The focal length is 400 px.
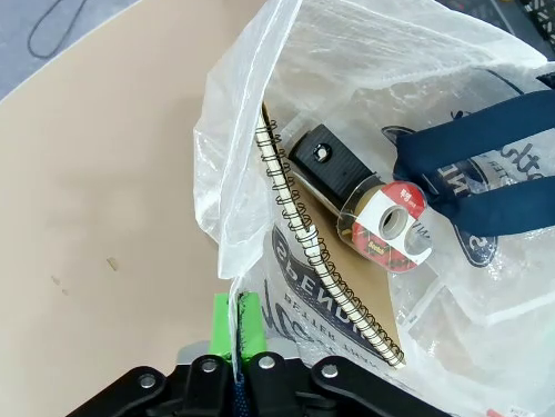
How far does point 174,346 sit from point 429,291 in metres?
0.233

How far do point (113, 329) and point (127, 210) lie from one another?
11.0cm

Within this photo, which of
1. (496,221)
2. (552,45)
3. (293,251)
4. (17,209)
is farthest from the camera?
(552,45)

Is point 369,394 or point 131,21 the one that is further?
point 131,21

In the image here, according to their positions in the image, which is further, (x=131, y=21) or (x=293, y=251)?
(x=131, y=21)

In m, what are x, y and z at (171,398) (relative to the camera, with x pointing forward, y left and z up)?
(0.095, 0.028, -0.050)

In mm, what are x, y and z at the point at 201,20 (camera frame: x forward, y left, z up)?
(332, 67, 170)

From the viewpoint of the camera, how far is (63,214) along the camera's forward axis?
319mm

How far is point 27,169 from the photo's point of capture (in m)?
0.310

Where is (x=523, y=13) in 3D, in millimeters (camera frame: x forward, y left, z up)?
(403, -316, 246)

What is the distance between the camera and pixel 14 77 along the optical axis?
1042mm

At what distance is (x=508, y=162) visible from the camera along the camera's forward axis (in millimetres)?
219

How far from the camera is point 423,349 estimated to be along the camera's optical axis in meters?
0.337

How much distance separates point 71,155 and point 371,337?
0.281 metres

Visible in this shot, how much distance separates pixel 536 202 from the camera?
217 millimetres

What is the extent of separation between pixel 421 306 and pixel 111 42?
360 mm

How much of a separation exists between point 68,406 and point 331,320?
29.6 cm

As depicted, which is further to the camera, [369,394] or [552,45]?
[552,45]

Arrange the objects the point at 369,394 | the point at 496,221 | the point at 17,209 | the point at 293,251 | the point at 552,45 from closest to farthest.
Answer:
the point at 369,394
the point at 293,251
the point at 496,221
the point at 17,209
the point at 552,45

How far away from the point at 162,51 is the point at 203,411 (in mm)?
318

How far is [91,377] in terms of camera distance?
332 millimetres

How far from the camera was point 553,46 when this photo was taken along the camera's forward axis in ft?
1.374

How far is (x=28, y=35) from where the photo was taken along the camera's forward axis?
1040 millimetres
